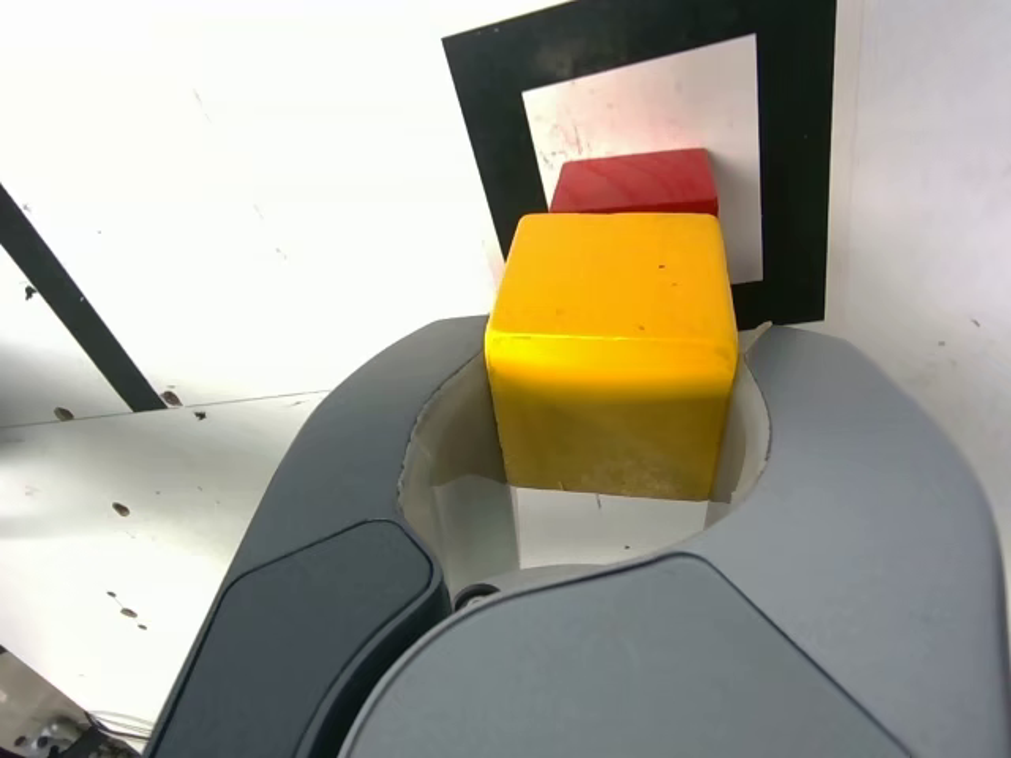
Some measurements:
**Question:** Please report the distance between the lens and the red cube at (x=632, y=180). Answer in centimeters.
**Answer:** 16.0 cm.

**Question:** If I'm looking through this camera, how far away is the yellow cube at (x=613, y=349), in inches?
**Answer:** 3.8 in.

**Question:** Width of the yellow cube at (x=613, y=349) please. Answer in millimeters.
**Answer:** 40 mm.

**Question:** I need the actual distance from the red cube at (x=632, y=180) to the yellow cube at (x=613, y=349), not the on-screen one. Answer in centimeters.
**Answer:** 8.1 cm.

